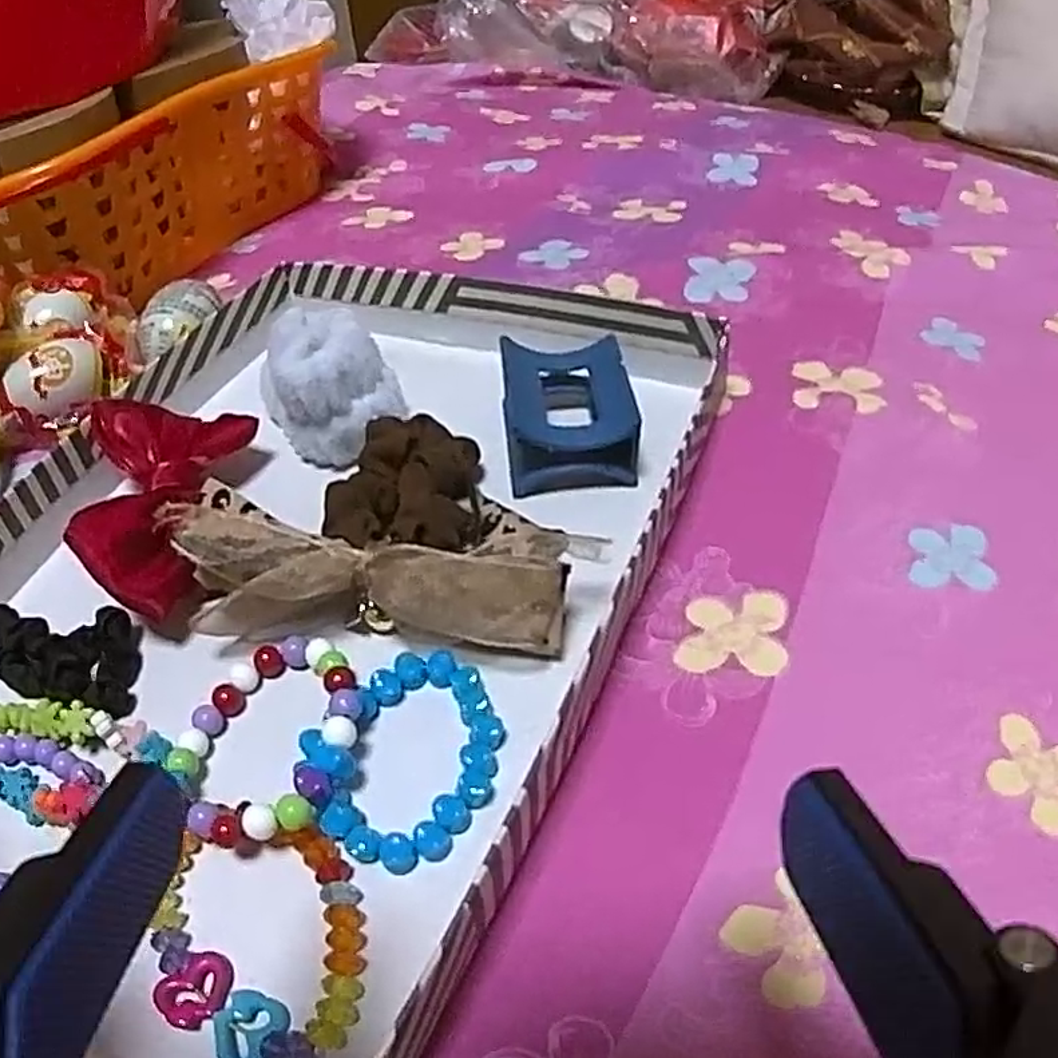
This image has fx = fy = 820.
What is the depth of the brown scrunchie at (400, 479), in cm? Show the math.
Physical size ~ 4.9 cm
Opposite edges: (342, 478), (480, 484)
Apparent size = sqrt((480 - 342)**2 + (484 - 478)**2) = 138 px
Distance from the camera = focal length * physical size / apparent size = 820 * 4.9 / 138 = 29.1 cm
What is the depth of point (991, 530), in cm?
26.4
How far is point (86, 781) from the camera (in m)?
0.219
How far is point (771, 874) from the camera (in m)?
0.190
